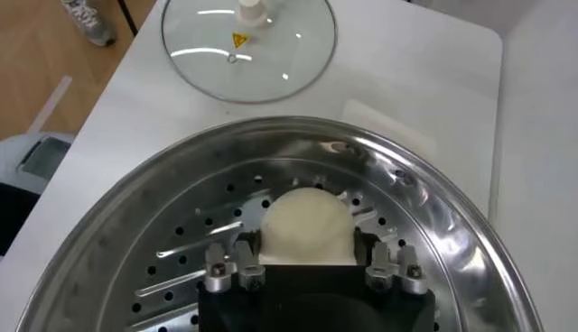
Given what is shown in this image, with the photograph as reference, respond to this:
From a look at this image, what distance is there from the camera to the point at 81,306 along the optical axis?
0.19 meters

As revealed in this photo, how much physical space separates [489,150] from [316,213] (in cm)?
36.4

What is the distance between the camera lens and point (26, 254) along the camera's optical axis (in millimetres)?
364

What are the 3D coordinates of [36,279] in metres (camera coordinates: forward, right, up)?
(0.357, -0.307, -0.132)

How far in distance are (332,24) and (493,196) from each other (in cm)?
36.9

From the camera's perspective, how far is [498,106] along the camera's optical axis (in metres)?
0.48

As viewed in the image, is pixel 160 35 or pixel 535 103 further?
pixel 160 35

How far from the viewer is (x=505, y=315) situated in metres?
0.18

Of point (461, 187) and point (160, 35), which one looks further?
point (160, 35)

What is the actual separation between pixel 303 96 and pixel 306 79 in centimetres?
2.9

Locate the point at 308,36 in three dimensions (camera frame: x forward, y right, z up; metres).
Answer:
(0.492, 0.027, 0.219)

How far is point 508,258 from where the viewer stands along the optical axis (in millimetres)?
184

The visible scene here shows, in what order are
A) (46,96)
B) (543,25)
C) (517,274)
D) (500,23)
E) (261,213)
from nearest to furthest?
(517,274), (261,213), (543,25), (500,23), (46,96)

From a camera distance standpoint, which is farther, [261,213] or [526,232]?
[526,232]

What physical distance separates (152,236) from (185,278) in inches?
1.68

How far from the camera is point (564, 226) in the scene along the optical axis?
1.053 feet

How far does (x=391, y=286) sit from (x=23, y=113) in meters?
1.56

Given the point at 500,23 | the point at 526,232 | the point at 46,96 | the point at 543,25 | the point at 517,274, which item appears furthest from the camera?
the point at 46,96

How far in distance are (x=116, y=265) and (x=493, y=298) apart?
0.26 metres

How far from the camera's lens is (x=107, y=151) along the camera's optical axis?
41.1 centimetres

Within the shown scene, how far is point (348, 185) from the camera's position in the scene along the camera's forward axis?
0.27 metres

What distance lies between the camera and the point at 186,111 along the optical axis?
439 millimetres

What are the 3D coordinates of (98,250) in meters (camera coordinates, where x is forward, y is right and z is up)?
(0.191, -0.125, -0.052)
